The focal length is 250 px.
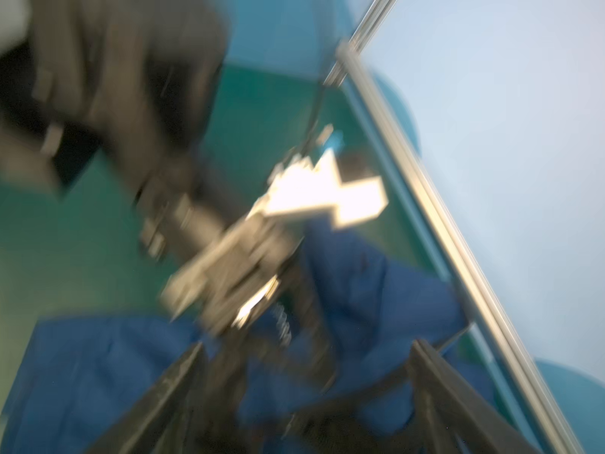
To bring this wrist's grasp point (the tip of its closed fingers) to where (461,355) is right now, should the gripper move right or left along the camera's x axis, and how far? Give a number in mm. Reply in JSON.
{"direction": "right", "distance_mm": 311}

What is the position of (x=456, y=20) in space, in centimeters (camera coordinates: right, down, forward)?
(31.8, -39.9, 49.8)

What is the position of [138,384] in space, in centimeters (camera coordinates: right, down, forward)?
(-15.4, 13.7, 24.9)

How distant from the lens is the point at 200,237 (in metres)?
0.150

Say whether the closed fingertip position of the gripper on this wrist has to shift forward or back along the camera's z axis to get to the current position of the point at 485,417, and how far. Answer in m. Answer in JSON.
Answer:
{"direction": "back", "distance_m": 0.038}

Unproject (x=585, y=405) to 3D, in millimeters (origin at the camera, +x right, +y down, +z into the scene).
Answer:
(477, 281, 452)

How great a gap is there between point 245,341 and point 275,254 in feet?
0.181

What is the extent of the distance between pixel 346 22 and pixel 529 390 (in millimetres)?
831

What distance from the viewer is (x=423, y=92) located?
572 mm

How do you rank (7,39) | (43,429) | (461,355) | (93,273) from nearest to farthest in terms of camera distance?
(7,39) < (43,429) < (93,273) < (461,355)

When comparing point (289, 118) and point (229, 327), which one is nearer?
point (229, 327)

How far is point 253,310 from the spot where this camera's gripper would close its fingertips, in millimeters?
61

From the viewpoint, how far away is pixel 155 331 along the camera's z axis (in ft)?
0.873

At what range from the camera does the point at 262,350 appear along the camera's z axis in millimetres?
160

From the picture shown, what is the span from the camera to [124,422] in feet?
0.217

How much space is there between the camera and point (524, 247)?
476mm

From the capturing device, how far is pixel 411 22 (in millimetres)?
570

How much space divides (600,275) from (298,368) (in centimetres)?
53.1

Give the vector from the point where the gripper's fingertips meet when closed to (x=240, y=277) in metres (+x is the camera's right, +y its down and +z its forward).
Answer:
(-0.033, -0.018, 0.044)

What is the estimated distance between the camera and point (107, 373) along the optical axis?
239mm

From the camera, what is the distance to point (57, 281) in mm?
269

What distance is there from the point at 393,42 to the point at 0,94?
729 mm

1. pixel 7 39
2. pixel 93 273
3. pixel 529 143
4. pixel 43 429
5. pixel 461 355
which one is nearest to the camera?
pixel 7 39

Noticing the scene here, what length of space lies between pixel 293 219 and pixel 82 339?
236mm

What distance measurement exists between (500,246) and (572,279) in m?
0.106

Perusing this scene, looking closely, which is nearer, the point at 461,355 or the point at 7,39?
the point at 7,39

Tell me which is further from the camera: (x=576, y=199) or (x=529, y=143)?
(x=529, y=143)
